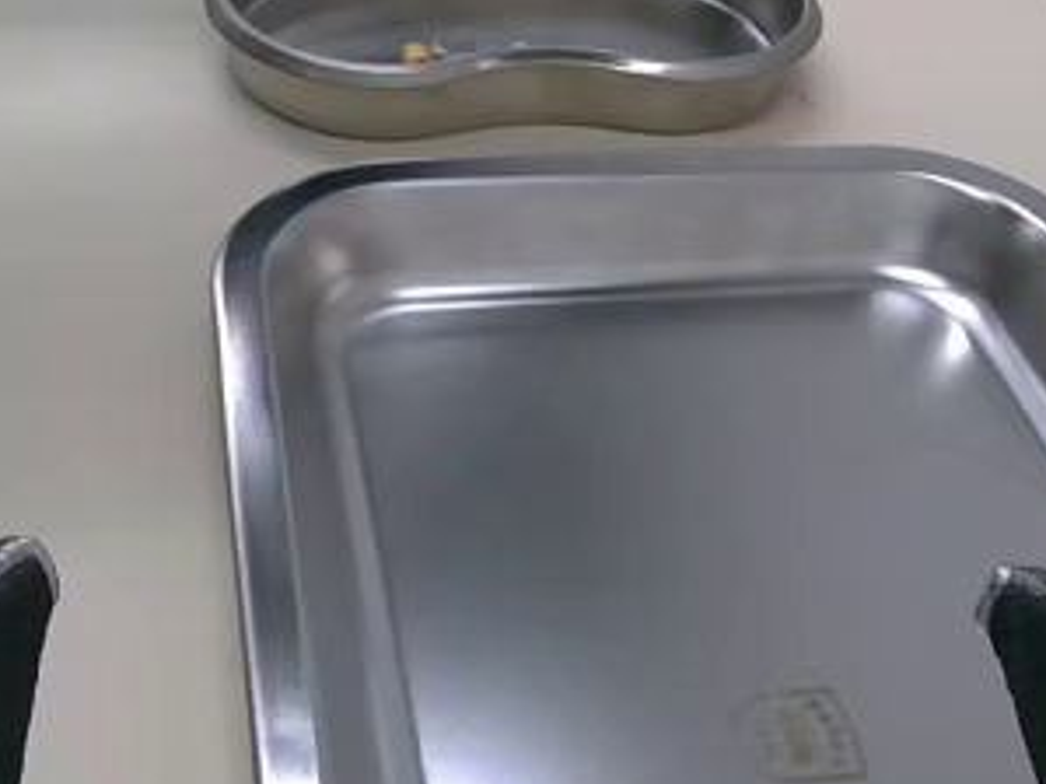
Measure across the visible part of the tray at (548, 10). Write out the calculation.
Actual size: about 17.1 cm
Opposite edges: (211, 18), (816, 4)
Size in the image = sqrt((816 - 211)^2 + (18 - 4)^2) = 605 px
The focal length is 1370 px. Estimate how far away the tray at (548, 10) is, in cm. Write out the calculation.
Distance from the camera = focal length * actual size / size in the image = 1370 * 17.1 / 605 = 38.7 cm
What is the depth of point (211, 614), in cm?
26.1
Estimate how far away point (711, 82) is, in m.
0.358
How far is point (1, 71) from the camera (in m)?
0.387
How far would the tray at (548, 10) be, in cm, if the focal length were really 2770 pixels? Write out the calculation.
Distance from the camera = focal length * actual size / size in the image = 2770 * 17.1 / 605 = 78.3 cm
